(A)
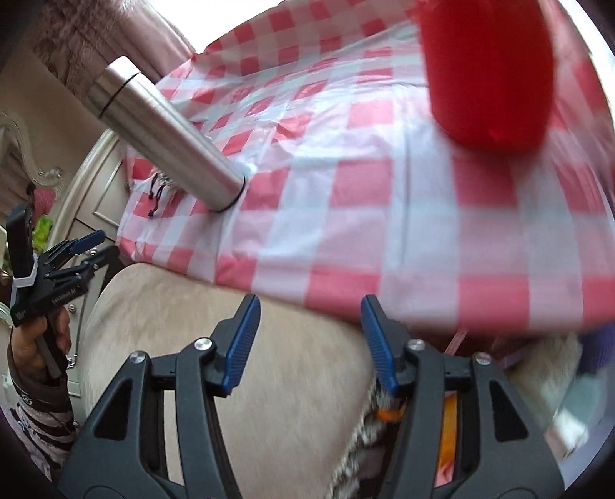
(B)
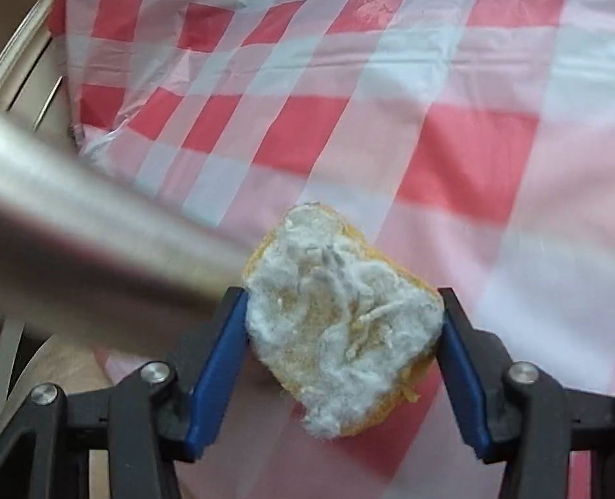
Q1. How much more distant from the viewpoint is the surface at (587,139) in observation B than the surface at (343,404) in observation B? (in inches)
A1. 0.9 inches.

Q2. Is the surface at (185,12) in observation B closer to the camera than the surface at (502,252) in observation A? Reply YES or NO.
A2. NO.

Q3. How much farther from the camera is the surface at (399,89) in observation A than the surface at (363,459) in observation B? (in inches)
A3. 4.0 inches.

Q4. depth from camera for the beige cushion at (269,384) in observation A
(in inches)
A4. 4.9 inches.

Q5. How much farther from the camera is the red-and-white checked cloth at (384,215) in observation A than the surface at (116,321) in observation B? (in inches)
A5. 2.5 inches.

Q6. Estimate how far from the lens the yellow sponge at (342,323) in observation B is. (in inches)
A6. 4.2 inches.

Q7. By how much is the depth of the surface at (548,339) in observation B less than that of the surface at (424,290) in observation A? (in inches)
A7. 1.0 inches.

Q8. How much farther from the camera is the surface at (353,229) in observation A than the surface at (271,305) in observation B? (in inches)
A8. 2.8 inches.

